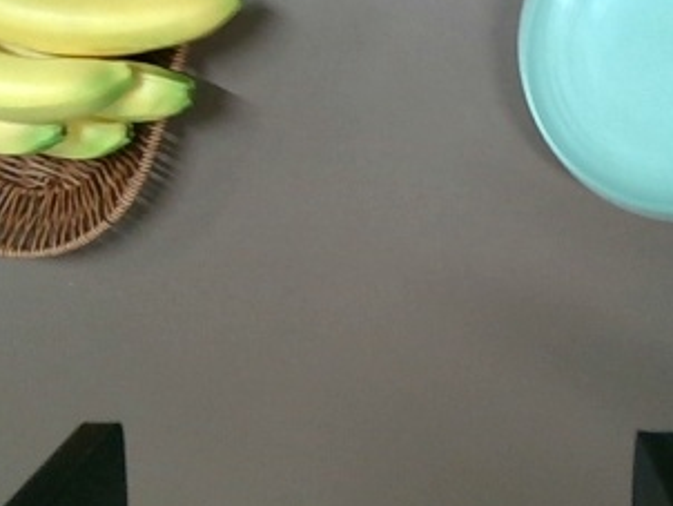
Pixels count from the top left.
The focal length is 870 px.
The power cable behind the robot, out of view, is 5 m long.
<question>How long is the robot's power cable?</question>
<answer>5 m</answer>
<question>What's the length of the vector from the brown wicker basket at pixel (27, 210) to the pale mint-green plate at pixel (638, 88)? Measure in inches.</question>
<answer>16.2</answer>
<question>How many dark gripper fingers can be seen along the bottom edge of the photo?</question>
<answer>Two</answer>
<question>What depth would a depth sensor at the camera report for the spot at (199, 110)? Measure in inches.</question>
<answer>22.7</answer>
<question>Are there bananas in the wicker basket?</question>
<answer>Yes, there are</answer>
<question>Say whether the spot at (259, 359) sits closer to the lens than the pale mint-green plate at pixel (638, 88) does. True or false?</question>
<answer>false</answer>
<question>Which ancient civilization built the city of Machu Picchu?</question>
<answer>Machu Picchu was built by the Inca.</answer>
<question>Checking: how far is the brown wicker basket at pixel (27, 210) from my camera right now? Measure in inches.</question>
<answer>24.0</answer>
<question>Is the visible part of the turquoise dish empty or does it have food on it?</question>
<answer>The visible part of the dish is empty.</answer>
